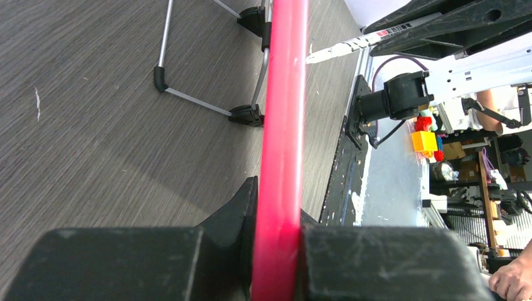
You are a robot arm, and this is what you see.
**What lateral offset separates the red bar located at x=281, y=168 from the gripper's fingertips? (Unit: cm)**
0.6 cm right

